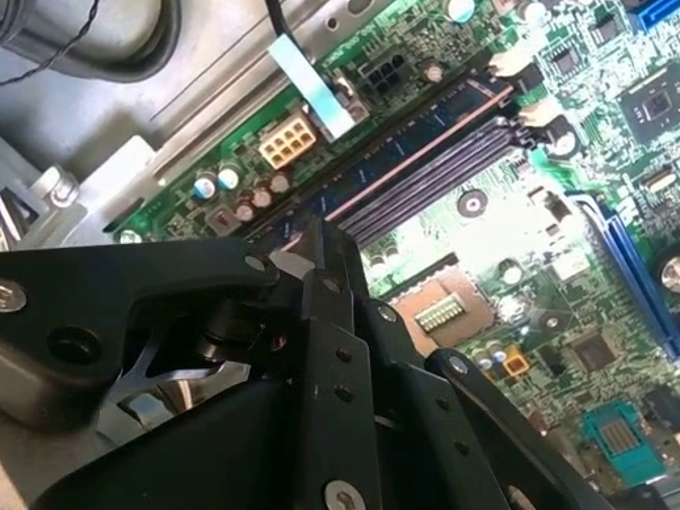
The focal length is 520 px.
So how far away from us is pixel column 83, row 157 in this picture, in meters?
Pixel column 83, row 157 has a depth from the camera of 0.205 meters.
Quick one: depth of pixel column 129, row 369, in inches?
The distance from the camera to pixel column 129, row 369 is 3.6 inches.
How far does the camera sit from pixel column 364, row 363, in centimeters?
The distance from the camera to pixel column 364, row 363 is 9.2 centimeters.
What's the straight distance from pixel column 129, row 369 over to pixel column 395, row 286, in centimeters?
The distance of pixel column 129, row 369 from pixel column 395, row 286 is about 15.1 centimeters.
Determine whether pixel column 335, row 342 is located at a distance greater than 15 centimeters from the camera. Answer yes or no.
no
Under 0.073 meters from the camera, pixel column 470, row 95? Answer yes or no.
no
